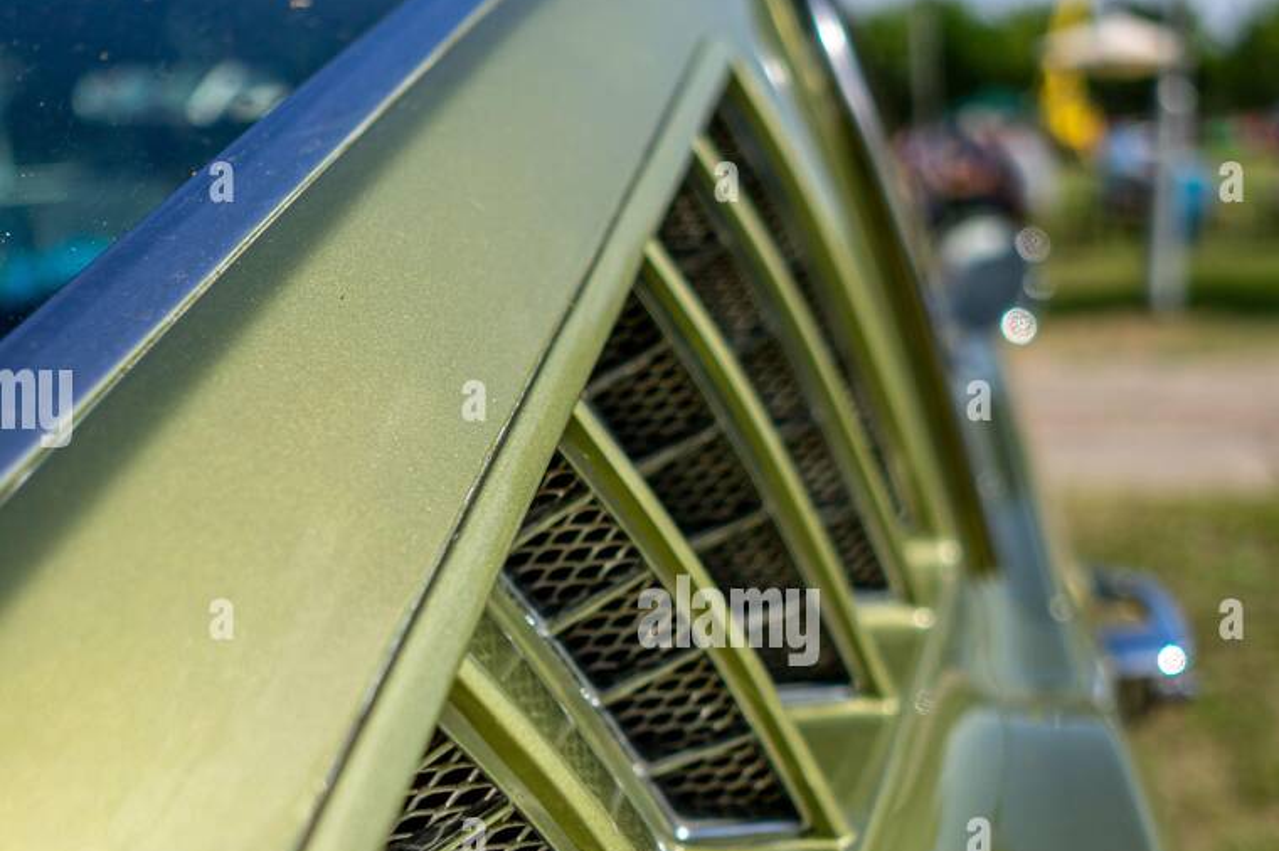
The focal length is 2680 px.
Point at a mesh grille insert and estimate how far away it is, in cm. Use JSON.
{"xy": [803, 268], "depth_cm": 139.2}
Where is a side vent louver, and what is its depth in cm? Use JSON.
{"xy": [768, 370], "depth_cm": 130.1}
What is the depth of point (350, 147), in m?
0.97
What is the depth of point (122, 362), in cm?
85.7
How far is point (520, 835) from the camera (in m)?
0.93
